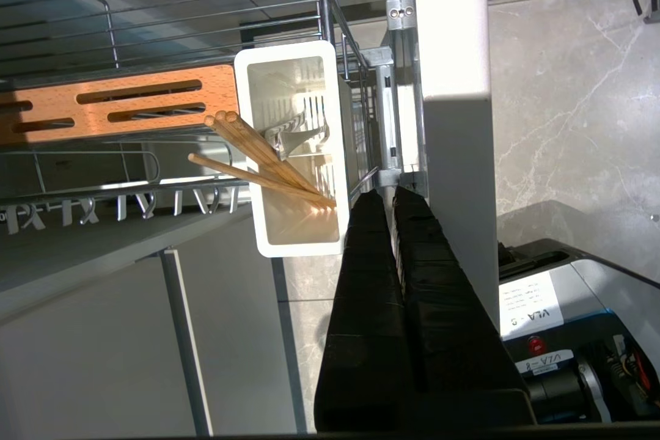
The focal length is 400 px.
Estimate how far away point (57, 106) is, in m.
0.344
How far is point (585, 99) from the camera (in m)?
0.770
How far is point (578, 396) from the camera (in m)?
0.699
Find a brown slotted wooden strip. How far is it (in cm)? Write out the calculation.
Position in the image: (99, 107)
Edges: (95, 81), (102, 136)
Apparent span = sqrt((102 - 95)^2 + (136 - 81)^2) = 55 px
Physical span: about 4.8 cm
Distance = focal length * physical span / apparent span = 400 * 4.8 / 55 = 34.9 cm
